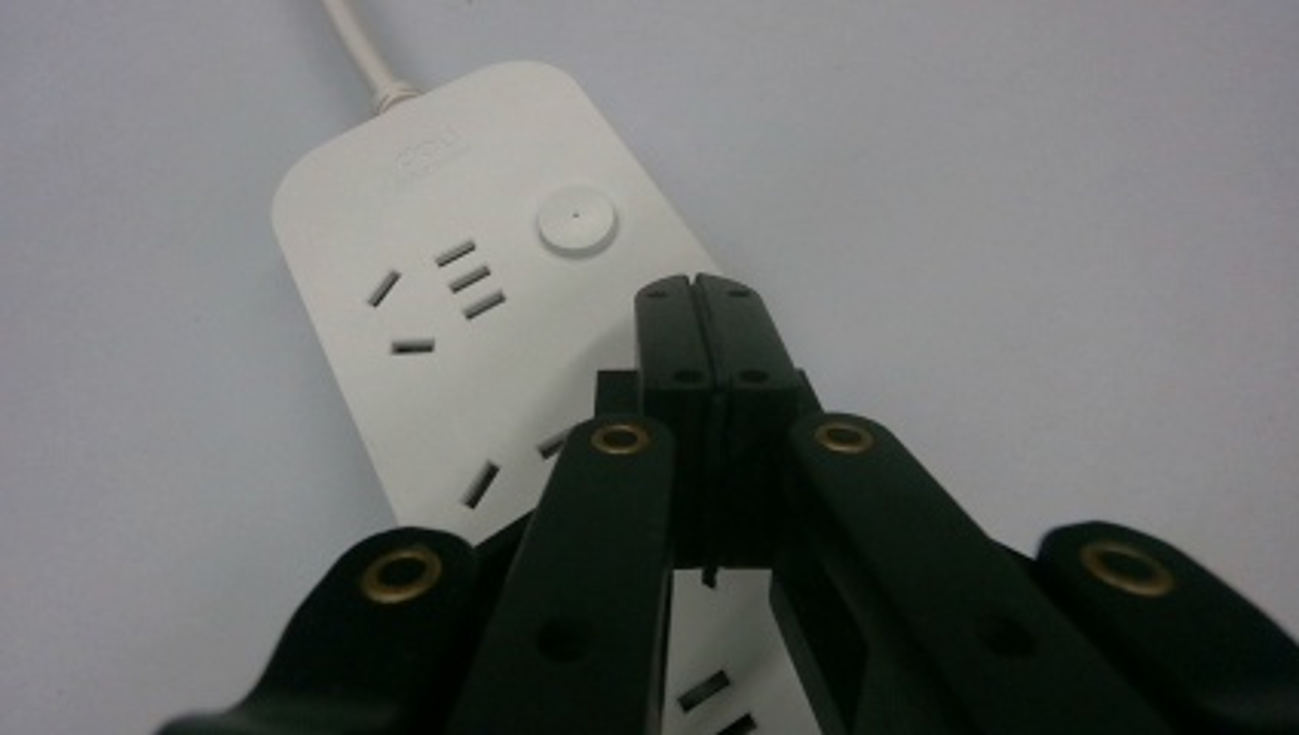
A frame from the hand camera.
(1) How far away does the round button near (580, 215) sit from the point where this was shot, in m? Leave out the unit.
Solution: 0.121
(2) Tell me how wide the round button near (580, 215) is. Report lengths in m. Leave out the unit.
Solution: 0.015
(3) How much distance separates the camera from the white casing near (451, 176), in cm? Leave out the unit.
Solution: 12.8
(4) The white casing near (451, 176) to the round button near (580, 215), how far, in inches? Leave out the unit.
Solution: 1.1
